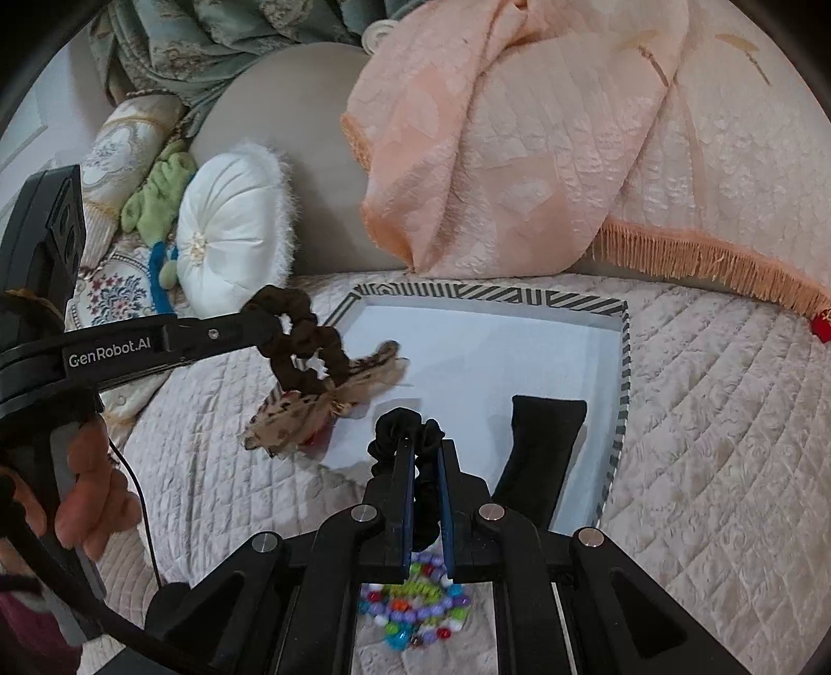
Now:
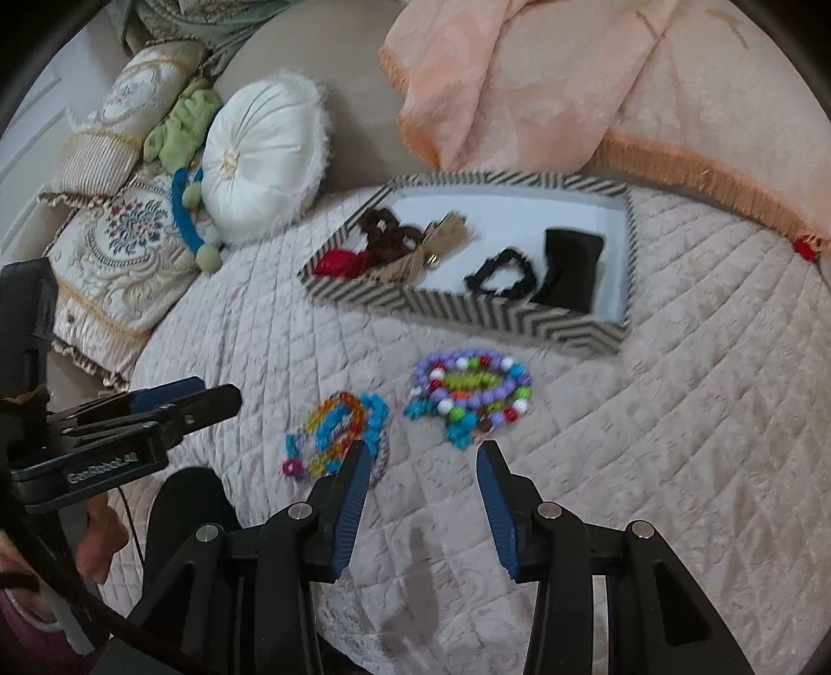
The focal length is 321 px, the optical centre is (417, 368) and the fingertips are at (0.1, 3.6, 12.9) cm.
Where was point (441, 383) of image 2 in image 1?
[379, 597]
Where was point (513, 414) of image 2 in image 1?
[446, 633]
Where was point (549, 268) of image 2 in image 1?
[515, 446]
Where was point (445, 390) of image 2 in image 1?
[382, 603]
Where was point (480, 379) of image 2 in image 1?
[420, 589]
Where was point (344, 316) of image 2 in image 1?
[299, 474]
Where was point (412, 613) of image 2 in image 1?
out of view
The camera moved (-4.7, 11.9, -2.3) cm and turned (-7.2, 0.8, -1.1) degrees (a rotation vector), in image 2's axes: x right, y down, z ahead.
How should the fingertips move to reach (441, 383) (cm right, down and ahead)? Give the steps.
Same point in image 1: (379, 597)
Lens distortion: too large to triangulate
Depth ≈ 21.6 cm
Right of the camera = (x - centre x) * depth / focal length = (441 - 417) * 21.6 / 321 = 1.6 cm
Down from the camera = (y - centre y) * depth / focal length = (383 - 368) * 21.6 / 321 = 1.0 cm
From the fingertips = (right, down, depth) - fingertips = (1.6, 1.0, 21.6) - (0.1, 3.6, 12.9) = (1.5, -2.6, 8.7) cm
Between the fingers? no
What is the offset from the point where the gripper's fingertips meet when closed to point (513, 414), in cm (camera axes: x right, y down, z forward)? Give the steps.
Same point in image 1: (446, 633)
Lens distortion: too large to triangulate
Depth ≈ 19.3 cm
Right of the camera ≈ 6.0 cm
Down from the camera ≈ 2.8 cm
From the fingertips = (right, down, depth) - fingertips = (6.0, 2.8, 19.3) - (0.1, 3.6, 12.9) = (5.9, -0.8, 6.4) cm
Between the fingers? no
